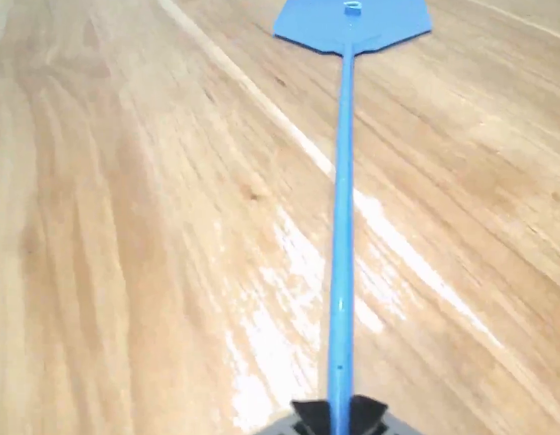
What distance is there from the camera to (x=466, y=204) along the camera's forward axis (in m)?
0.174

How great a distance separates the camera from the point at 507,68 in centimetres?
26.2

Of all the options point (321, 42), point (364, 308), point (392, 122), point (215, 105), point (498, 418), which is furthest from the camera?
point (321, 42)

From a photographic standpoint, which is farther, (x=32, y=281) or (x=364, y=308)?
(x=32, y=281)

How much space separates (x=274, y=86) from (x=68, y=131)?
0.360 feet

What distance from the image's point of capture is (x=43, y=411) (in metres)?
0.129

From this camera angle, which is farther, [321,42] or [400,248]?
[321,42]

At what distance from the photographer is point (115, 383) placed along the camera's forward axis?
0.133m

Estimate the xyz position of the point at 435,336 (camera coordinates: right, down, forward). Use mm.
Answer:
(43, 32, 130)

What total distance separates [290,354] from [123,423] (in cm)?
4.7

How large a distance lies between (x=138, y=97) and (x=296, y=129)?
0.339ft

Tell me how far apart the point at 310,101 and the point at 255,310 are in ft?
0.453

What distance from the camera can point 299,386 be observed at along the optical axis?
4.89 inches

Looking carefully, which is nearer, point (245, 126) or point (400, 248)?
point (400, 248)

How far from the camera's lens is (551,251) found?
0.149m

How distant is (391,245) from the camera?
16.2 centimetres

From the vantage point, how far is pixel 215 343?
0.459 ft

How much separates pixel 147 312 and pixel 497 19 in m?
0.307

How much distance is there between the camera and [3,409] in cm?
13.1

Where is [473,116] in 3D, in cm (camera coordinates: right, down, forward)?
(8.9, -4.9, 22.4)

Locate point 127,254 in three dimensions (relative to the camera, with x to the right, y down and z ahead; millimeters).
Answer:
(-54, 12, 177)

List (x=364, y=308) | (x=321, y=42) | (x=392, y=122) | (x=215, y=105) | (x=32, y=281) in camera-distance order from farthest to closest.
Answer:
(x=321, y=42)
(x=215, y=105)
(x=392, y=122)
(x=32, y=281)
(x=364, y=308)

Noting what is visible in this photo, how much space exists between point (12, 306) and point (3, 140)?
137 millimetres
